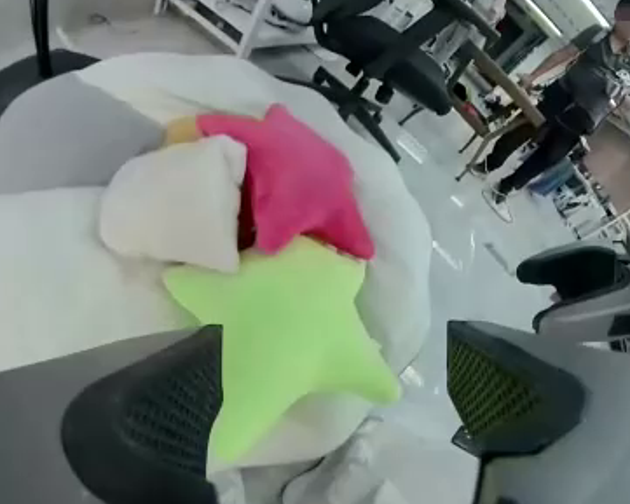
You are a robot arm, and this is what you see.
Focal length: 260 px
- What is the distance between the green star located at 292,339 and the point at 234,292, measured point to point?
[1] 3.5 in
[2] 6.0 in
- [1]
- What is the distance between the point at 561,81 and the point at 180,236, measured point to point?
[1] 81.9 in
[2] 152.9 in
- [1]
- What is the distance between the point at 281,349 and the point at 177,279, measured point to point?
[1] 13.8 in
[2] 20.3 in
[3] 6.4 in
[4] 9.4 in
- [3]
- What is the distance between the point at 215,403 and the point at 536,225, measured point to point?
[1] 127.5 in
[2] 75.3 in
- [1]
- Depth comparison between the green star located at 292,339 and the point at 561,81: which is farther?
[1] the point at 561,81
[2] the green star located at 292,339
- [1]
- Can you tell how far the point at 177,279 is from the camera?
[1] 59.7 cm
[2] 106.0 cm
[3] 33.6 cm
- [3]
